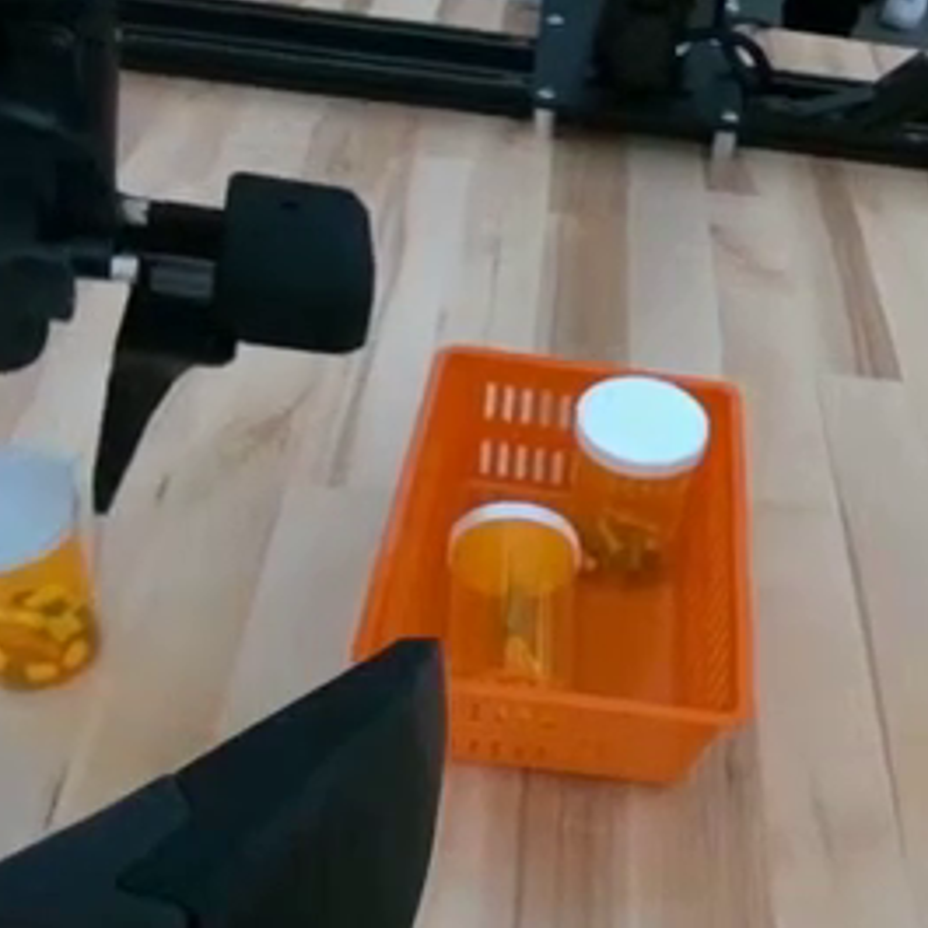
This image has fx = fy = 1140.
<question>Tell me if the white cap at pixel (639,421) is wider than 0.8 in. True or false?</question>
<answer>True.</answer>
<question>Camera distance of the white cap at pixel (639,421)? Use inches. Just the number.</question>
<answer>15.1</answer>
<question>Camera distance of the orange basket? Use inches. Just the number.</question>
<answer>12.9</answer>
